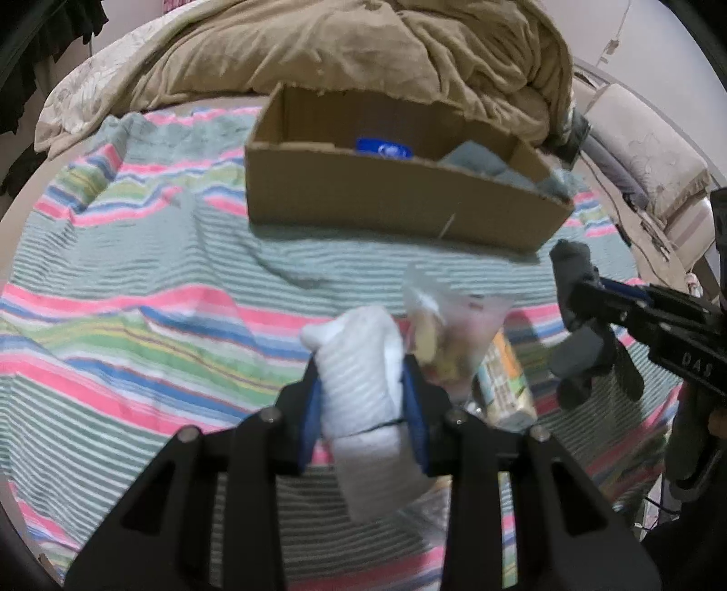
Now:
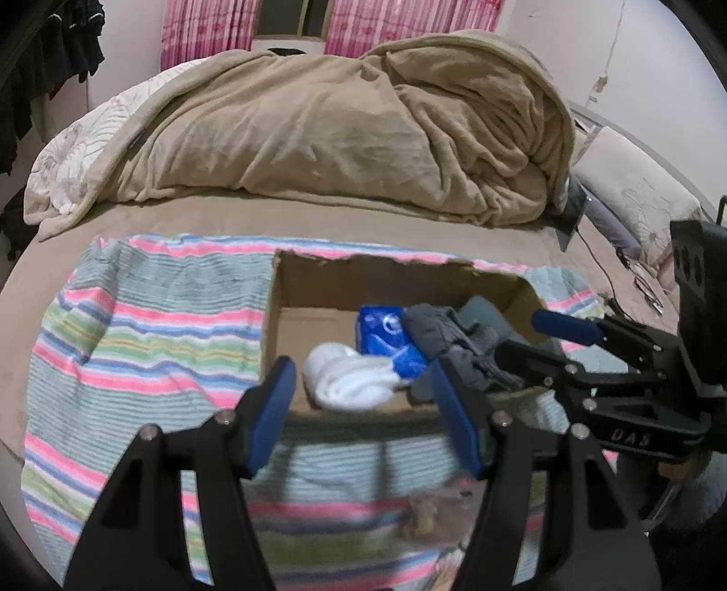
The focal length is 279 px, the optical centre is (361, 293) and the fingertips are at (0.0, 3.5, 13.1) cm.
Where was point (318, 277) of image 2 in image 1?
[317, 107]
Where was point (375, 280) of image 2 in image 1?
[370, 116]
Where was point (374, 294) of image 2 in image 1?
[369, 130]
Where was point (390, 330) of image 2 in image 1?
[384, 155]
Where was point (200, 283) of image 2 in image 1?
[205, 138]
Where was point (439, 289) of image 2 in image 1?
[431, 129]
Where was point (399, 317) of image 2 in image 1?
[393, 147]
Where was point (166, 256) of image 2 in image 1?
[176, 124]
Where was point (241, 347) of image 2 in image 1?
[236, 170]
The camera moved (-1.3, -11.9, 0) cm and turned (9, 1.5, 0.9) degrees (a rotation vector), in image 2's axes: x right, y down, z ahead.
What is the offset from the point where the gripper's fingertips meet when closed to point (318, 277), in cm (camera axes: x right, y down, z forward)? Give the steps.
Same point in image 1: (317, 107)
Lens distortion: too large to triangulate
Estimated depth ~ 23.3 cm
Right of the camera = (x - centre x) * depth / focal length = (318 - 361) * 23.3 / 279 = -3.6 cm
Down from the camera = (y - centre y) * depth / focal length = (277 - 293) * 23.3 / 279 = -1.3 cm
Offset = (right, down, depth) - fingertips = (-3.6, -1.3, 23.3) - (0.0, 3.5, 13.1) = (-3.6, -4.8, 10.2) cm
Would closing now pinch that exact spot? no
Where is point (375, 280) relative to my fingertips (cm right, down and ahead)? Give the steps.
Same point in image 1: (370, 116)
Lens distortion: too large to triangulate
Estimated depth ~ 24.4 cm
Right of the camera = (x - centre x) * depth / focal length = (375 - 361) * 24.4 / 279 = 1.2 cm
Down from the camera = (y - centre y) * depth / focal length = (280 - 293) * 24.4 / 279 = -1.1 cm
Offset = (right, down, depth) - fingertips = (1.2, -1.1, 24.4) - (0.0, 3.5, 13.1) = (1.2, -4.6, 11.3) cm
Would closing now pinch that exact spot? no
